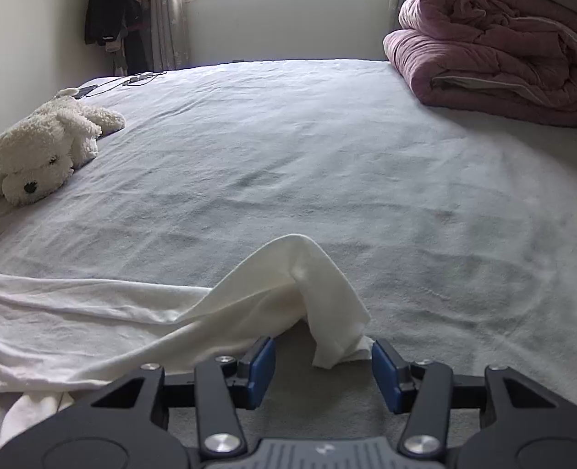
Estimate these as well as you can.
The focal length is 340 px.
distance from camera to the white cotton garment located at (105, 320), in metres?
The distance between the lens and the white cotton garment located at (105, 320) is 0.199 metres.
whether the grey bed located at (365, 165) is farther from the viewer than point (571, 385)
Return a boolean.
true
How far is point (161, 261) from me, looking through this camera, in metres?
The distance between the lens and point (161, 261) is 0.248 metres.
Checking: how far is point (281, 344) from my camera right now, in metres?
From where the picture was taken, point (281, 344) is about 0.161 metres away.
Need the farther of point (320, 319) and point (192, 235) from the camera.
Between point (192, 235) and point (320, 319), the one that lies farther from the camera is point (192, 235).
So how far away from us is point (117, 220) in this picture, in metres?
The estimated depth of point (117, 220) from the camera is 0.303 metres.
